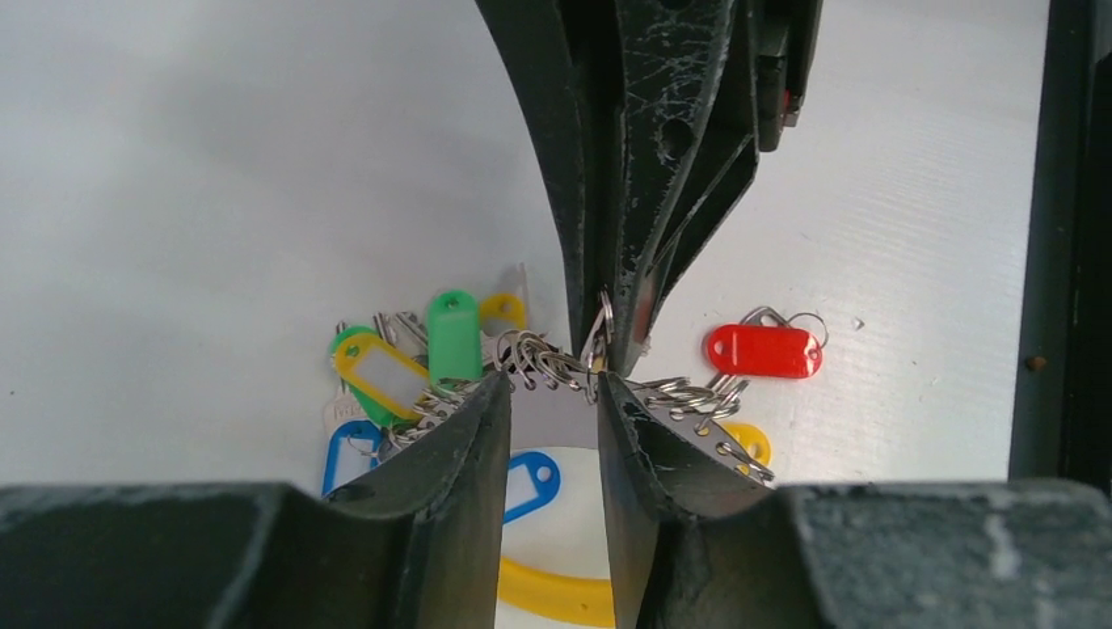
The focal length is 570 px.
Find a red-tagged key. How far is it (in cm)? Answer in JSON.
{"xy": [761, 351], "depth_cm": 24.0}
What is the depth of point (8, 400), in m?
0.237
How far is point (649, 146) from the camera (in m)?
0.124
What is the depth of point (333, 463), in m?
0.229
